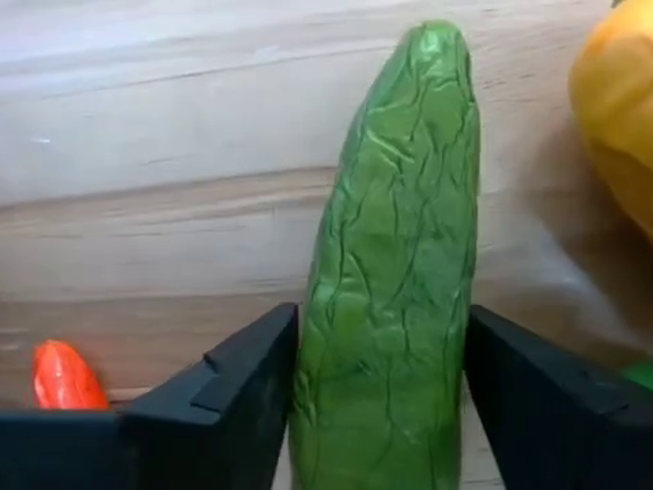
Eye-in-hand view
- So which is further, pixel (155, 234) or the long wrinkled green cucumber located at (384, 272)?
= pixel (155, 234)
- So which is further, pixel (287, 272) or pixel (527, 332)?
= pixel (287, 272)
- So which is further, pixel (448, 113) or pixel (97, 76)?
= pixel (97, 76)
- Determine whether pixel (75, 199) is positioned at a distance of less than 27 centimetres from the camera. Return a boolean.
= true
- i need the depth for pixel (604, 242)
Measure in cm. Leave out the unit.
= 11.1
